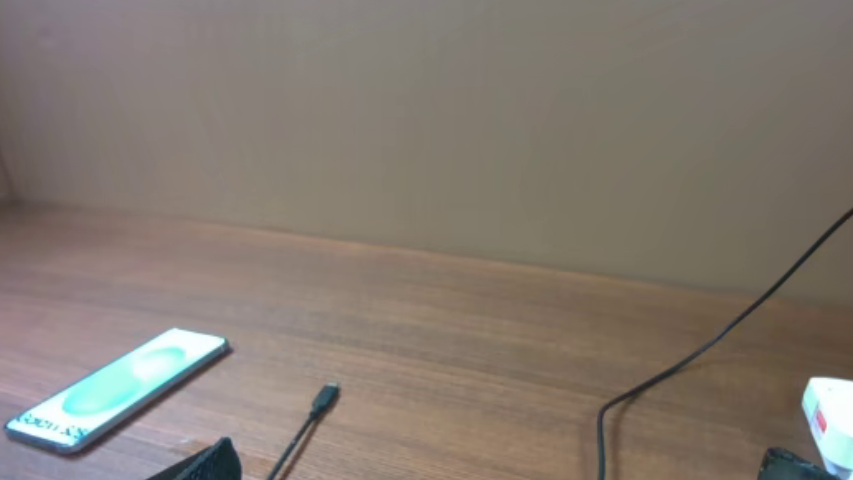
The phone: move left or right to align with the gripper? Right.
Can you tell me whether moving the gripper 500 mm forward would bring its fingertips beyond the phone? Yes.
